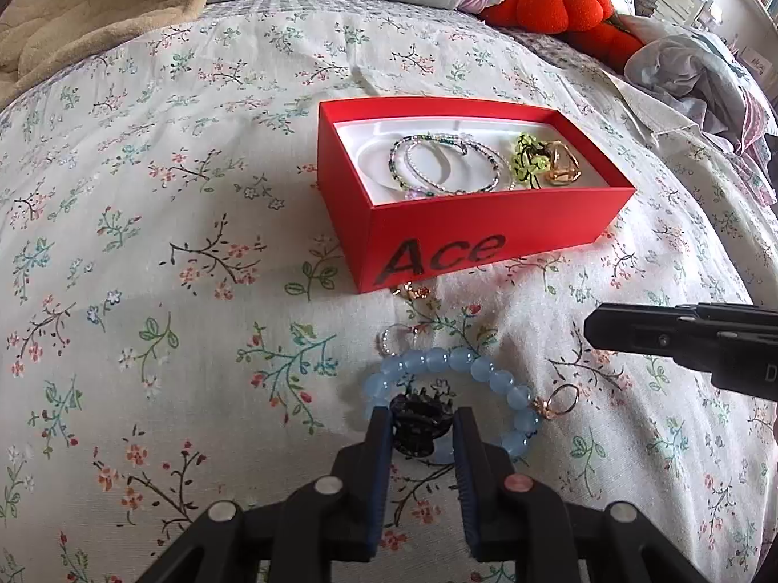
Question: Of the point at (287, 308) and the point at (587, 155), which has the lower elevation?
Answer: the point at (287, 308)

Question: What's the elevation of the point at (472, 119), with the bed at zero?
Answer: 4.5 centimetres

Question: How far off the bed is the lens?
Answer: 14.2 centimetres

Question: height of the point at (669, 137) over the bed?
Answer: 2.9 centimetres

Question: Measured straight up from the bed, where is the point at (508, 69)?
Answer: 1.6 centimetres

